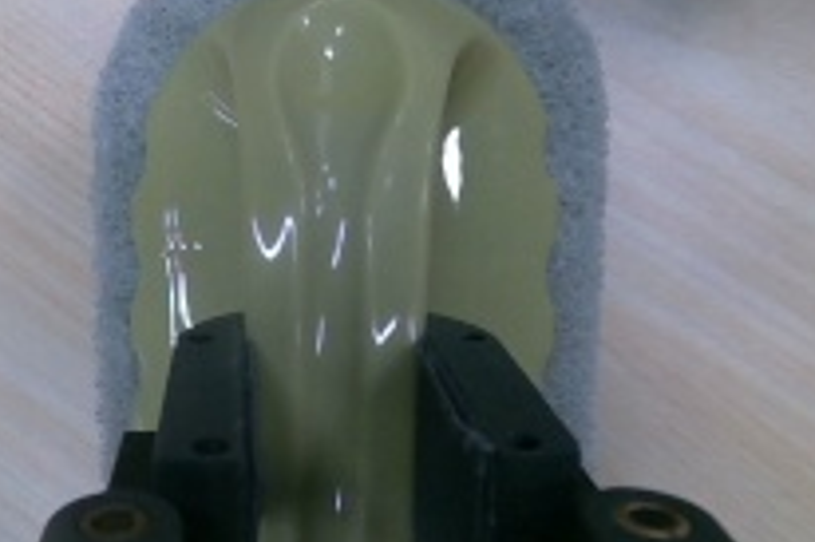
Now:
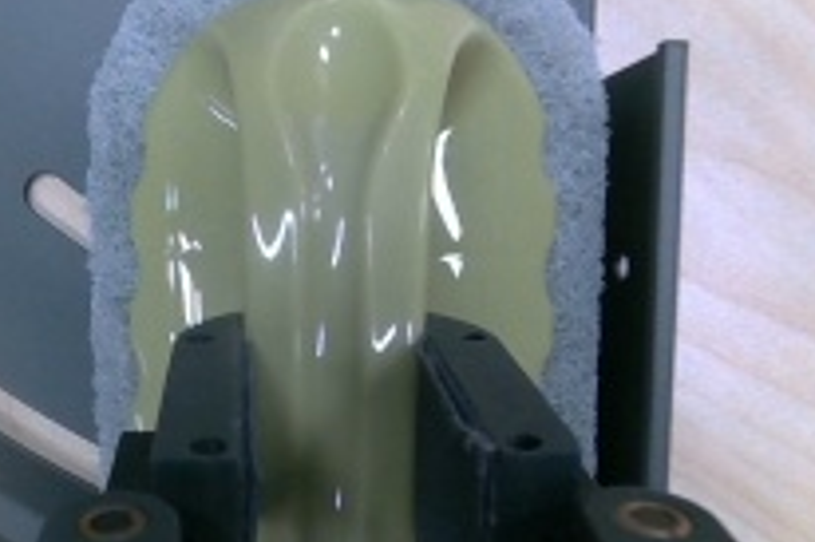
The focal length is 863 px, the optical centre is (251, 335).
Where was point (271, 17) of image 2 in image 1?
moved
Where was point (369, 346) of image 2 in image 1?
moved
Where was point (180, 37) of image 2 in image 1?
moved
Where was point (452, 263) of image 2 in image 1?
moved
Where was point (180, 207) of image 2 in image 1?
moved
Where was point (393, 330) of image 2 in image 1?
moved
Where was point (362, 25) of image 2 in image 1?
moved
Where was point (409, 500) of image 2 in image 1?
moved
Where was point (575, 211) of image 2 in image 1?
moved
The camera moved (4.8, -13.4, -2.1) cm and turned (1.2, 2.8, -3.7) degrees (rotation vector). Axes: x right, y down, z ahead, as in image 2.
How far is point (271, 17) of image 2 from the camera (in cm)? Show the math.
In image 1: it moved, so can't triangulate
Estimated depth ≈ 10.0 cm
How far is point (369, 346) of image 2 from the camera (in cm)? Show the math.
In image 1: it moved, so can't triangulate
Estimated depth ≈ 9.5 cm
